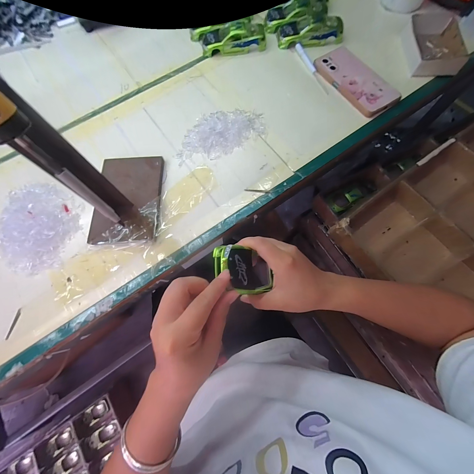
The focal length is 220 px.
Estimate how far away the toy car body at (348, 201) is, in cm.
45.8
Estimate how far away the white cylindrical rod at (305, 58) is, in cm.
42.9
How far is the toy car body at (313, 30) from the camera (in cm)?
43.9
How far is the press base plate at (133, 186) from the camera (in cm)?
34.3
